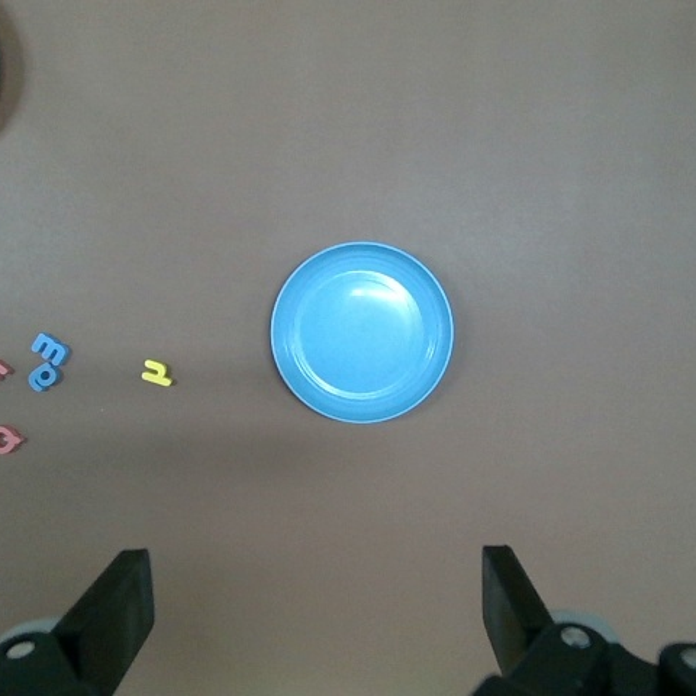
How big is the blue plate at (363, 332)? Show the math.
True size ~ 19.8 cm
Edges: (271, 332), (453, 332)
Size in the image = 453 - 271 = 182 px
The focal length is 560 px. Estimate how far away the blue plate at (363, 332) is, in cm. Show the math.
Depth = focal length * true size / size in the image = 560 * 19.8 / 182 = 60.9 cm
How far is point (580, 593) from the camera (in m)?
0.665
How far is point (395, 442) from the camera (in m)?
0.647
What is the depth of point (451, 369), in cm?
63.8
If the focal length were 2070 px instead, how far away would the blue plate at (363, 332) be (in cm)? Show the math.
Depth = focal length * true size / size in the image = 2070 * 19.8 / 182 = 225.2 cm
